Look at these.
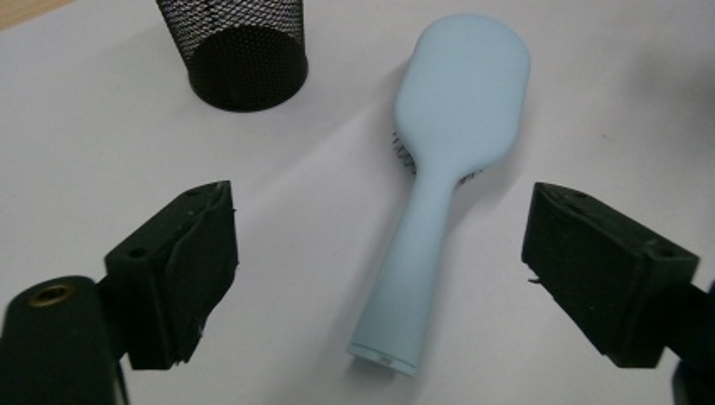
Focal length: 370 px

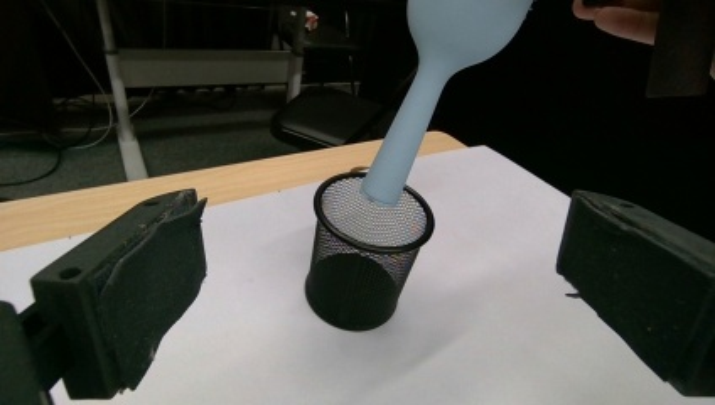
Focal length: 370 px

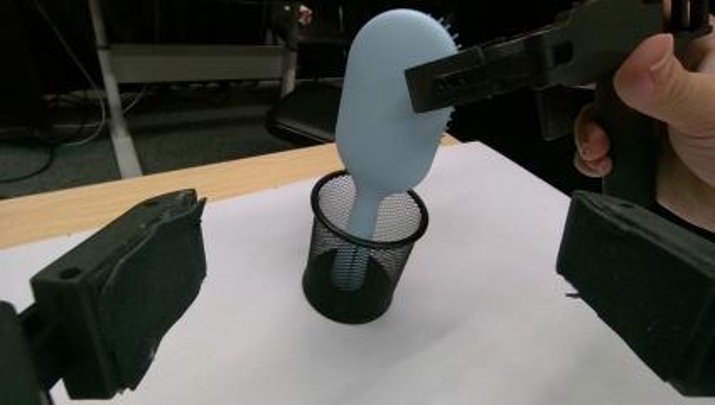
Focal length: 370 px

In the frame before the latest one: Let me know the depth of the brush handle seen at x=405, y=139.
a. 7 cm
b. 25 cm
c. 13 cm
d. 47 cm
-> b
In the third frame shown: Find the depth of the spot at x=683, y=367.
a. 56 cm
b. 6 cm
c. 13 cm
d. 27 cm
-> b
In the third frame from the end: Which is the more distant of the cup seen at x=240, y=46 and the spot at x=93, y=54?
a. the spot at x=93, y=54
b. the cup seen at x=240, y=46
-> a
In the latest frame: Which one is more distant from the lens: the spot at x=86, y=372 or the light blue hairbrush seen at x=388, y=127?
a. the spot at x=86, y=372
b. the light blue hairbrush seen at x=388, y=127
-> b
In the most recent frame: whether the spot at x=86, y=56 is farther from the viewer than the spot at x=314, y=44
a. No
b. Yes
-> a
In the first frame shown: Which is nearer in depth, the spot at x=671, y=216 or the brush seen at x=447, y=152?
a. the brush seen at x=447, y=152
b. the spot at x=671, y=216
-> a
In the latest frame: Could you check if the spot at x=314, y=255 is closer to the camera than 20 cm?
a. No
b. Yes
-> a
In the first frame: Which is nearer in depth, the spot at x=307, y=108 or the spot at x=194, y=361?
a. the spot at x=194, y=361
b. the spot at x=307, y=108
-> a
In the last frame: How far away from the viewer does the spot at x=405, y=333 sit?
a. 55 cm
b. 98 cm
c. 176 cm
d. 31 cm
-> d
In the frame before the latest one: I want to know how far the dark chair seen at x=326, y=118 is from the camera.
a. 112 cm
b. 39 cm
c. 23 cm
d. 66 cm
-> a
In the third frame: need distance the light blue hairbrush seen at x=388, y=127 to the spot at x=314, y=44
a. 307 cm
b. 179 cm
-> b
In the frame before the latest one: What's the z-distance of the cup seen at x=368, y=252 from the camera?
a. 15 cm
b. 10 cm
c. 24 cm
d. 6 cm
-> c
